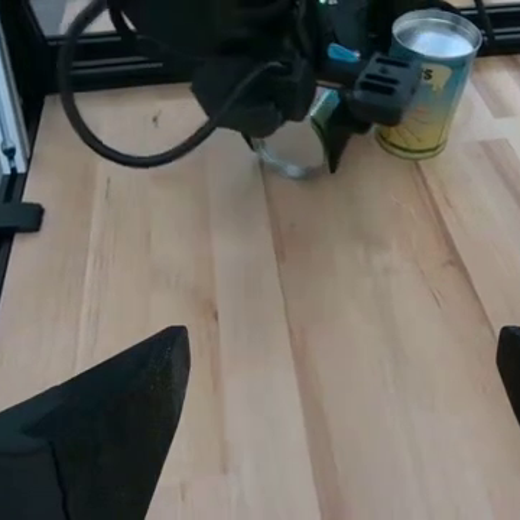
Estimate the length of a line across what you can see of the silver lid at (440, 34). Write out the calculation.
Physical size ≈ 6.5 cm
Opposite edges: (395, 23), (479, 44)
Size in pixels = √((479 − 395)² + (44 − 23)²) = 87 px
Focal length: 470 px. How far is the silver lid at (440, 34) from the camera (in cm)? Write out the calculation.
Distance = focal length × physical size / size in pixels = 470 × 6.5 / 87 = 35.1 cm
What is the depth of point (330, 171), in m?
0.405
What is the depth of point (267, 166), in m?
0.406
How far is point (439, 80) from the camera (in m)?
0.354
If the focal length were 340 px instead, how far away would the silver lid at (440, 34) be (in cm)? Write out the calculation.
Distance = focal length × physical size / size in pixels = 340 × 6.5 / 87 = 25.4 cm
